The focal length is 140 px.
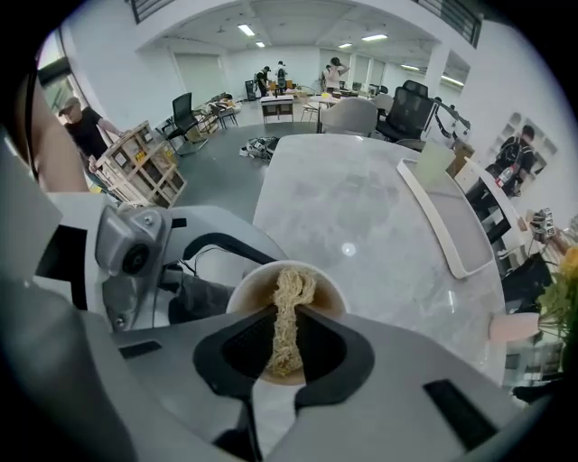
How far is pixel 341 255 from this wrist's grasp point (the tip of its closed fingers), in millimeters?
124

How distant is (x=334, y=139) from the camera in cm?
36.6

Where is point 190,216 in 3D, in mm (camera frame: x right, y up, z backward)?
(-69, 14, -83)

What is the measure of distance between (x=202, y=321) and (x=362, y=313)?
182 mm

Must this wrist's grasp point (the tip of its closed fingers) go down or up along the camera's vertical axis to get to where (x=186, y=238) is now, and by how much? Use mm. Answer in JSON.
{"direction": "up", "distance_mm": 51}

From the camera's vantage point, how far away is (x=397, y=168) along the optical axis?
0.936 ft

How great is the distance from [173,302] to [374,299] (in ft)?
0.724

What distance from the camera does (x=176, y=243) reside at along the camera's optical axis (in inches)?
3.02

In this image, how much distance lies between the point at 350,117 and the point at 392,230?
1031 mm

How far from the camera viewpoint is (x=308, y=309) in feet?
0.316

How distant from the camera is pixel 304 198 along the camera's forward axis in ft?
0.816

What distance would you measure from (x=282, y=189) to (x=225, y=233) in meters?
0.191

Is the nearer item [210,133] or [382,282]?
[382,282]

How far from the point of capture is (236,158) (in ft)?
5.173

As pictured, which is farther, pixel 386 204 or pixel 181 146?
pixel 181 146

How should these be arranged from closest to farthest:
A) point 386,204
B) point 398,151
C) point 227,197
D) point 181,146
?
point 386,204 < point 398,151 < point 227,197 < point 181,146

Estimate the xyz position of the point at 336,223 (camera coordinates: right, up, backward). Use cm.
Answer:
(7.9, 2.0, -22.1)

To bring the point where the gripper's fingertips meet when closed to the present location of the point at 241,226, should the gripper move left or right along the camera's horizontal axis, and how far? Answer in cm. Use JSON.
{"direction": "left", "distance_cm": 3.1}

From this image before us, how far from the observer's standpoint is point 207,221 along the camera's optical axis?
9.0 centimetres

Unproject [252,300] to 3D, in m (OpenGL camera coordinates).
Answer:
(-0.032, -0.057, -0.112)

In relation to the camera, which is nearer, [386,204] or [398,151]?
[386,204]

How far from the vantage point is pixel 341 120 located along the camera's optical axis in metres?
0.789

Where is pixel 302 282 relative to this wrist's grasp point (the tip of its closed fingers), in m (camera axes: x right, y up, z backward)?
(0.019, 0.014, -0.003)

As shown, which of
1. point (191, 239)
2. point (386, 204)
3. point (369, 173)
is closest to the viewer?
point (191, 239)

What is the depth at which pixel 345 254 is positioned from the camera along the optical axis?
195 millimetres

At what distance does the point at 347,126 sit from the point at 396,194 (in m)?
0.957

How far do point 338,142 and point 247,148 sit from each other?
1.538 metres
